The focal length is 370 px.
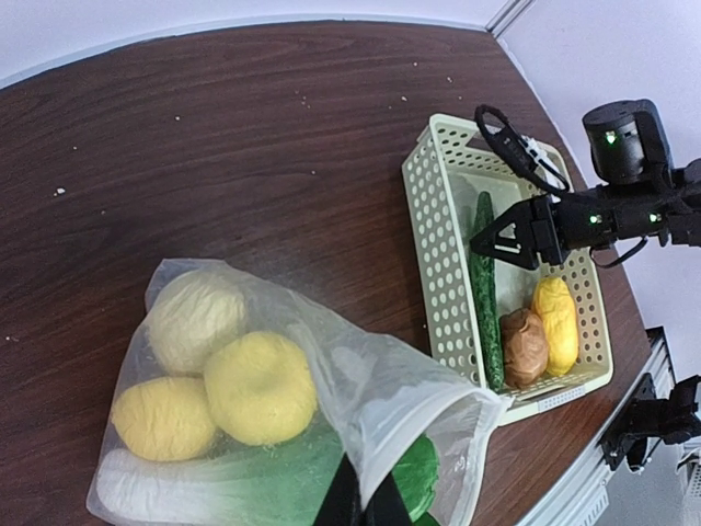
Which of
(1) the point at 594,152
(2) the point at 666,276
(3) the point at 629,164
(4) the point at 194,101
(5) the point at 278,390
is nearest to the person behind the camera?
(5) the point at 278,390

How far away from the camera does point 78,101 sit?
28.1 cm

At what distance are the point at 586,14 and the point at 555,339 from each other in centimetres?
59.5

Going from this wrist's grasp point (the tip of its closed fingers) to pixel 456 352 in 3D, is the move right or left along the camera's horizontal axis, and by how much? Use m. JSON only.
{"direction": "right", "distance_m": 0.084}

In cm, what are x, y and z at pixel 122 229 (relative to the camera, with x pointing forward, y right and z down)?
(27.6, -20.9, -3.9)

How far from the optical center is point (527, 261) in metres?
0.33

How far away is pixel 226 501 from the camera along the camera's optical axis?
0.628 feet

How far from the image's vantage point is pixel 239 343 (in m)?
0.22

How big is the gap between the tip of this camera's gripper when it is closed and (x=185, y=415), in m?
0.16

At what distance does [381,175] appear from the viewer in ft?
1.29

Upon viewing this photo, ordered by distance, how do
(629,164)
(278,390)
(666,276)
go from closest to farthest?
(278,390)
(629,164)
(666,276)

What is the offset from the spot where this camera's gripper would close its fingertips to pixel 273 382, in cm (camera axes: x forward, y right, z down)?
(11.7, -5.3, 1.2)

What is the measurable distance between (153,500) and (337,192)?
31.4 cm

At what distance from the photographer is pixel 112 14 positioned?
0.29 m

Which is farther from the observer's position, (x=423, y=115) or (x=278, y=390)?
(x=423, y=115)

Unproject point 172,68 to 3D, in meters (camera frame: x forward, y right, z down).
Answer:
(0.331, -0.209, -0.229)

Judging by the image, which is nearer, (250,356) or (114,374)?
(250,356)

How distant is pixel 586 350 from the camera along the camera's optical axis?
0.38 metres

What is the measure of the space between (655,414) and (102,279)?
713 millimetres

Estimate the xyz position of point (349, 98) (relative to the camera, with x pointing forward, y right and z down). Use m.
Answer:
(0.408, -0.012, -0.211)

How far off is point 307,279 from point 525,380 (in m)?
0.24

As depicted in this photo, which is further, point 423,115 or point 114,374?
point 423,115

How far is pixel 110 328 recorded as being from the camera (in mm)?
254

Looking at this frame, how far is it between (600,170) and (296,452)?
0.32m

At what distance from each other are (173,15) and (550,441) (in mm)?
717

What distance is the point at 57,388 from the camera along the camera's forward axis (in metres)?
0.22

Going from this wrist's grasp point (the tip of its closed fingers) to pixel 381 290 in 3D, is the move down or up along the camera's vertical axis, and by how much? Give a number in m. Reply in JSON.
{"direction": "up", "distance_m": 0.037}
